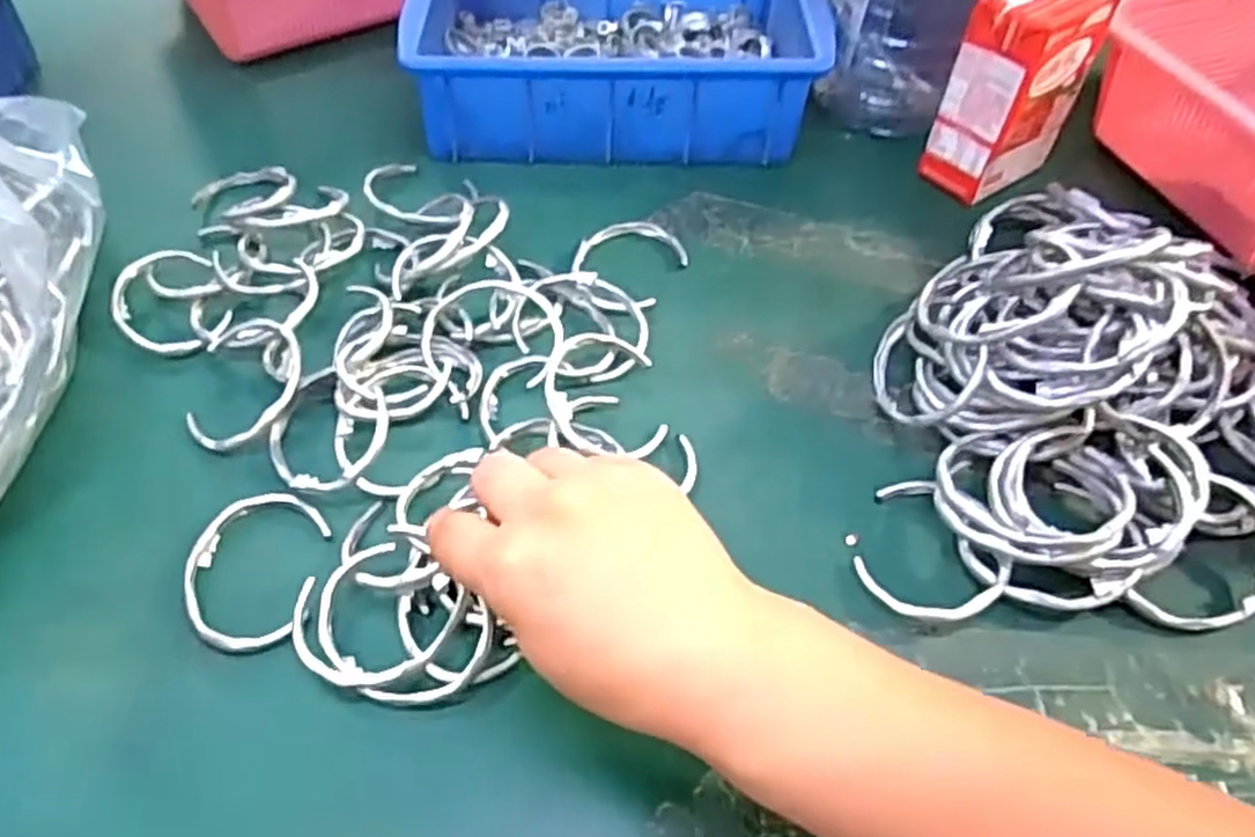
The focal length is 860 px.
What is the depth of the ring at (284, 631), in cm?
35.1
